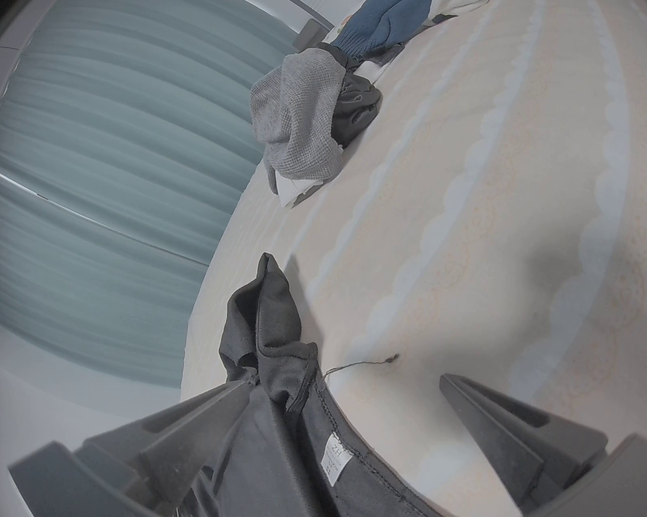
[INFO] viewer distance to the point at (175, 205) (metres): 1.202
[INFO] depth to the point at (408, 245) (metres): 0.117
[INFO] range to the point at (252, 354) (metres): 0.143
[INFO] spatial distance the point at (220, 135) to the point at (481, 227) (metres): 1.479
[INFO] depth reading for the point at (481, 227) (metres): 0.085
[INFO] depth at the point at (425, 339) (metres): 0.087
